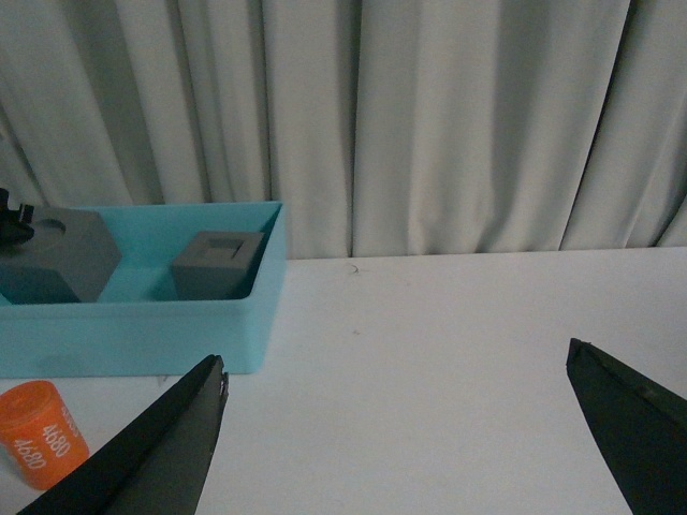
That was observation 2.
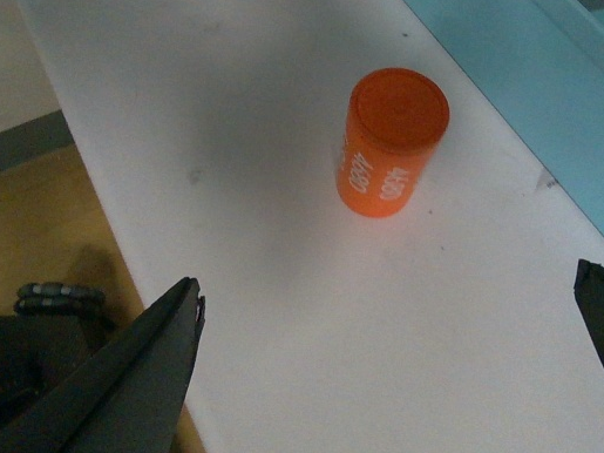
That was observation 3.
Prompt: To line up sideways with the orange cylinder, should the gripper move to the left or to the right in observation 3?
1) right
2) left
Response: 1)

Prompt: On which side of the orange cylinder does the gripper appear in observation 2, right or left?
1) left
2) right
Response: 2)

